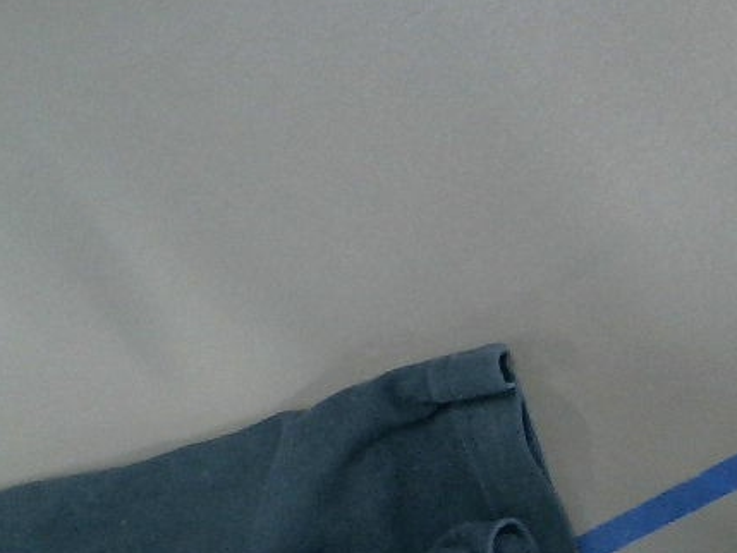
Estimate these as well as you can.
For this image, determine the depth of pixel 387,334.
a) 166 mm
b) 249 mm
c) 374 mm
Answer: b
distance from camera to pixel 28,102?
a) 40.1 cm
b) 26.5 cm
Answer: b
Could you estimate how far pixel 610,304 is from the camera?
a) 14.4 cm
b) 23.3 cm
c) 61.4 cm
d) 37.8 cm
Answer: b
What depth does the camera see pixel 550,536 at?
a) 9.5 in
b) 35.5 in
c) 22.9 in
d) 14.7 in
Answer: a
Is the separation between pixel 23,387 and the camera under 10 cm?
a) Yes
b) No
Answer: b
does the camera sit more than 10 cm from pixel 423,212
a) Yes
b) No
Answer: a
